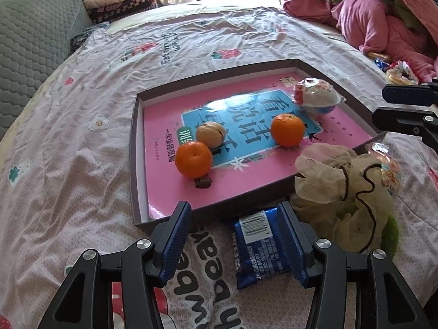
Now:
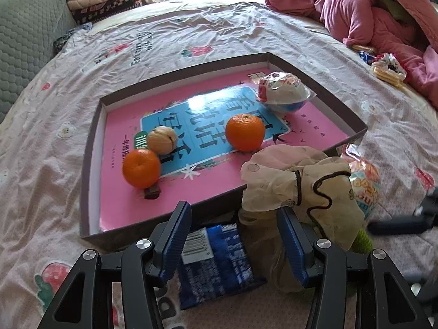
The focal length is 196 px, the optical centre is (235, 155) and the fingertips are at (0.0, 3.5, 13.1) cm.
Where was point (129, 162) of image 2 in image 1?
[184, 152]
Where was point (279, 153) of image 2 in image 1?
[326, 149]
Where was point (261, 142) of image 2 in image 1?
[301, 140]
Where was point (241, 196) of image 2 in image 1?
[292, 185]
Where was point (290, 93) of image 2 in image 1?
[325, 97]
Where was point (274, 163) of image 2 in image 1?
[321, 157]
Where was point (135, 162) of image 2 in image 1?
[190, 153]
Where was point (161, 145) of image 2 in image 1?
[212, 138]
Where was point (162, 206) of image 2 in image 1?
[215, 195]
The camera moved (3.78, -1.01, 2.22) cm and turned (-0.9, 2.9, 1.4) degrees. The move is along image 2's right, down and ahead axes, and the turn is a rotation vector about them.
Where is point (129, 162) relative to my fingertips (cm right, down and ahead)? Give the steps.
Same point in image 1: (184, 152)
Lens distortion: too large to triangulate
Depth ≈ 16.0 cm
Right of the camera ≈ -9.7 cm
Down from the camera ≈ 0.6 cm
Offset = (right, down, depth) − fingertips = (-9.7, 0.6, 16.0) − (0.0, 3.5, 13.1) = (-9.7, -2.9, 2.9) cm
Between the fingers? no
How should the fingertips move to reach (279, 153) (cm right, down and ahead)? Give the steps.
Same point in image 1: (326, 149)
Lens distortion: too large to triangulate
Depth ≈ 13.7 cm
Right of the camera = (x − centre x) × depth / focal length = (279 − 235) × 13.7 / 196 = 3.1 cm
Down from the camera = (y − centre y) × depth / focal length = (153 − 155) × 13.7 / 196 = -0.1 cm
Offset = (right, down, depth) − fingertips = (3.1, -0.1, 13.7) − (0.0, 3.5, 13.1) = (3.1, -3.6, 0.6) cm
Between the fingers? no
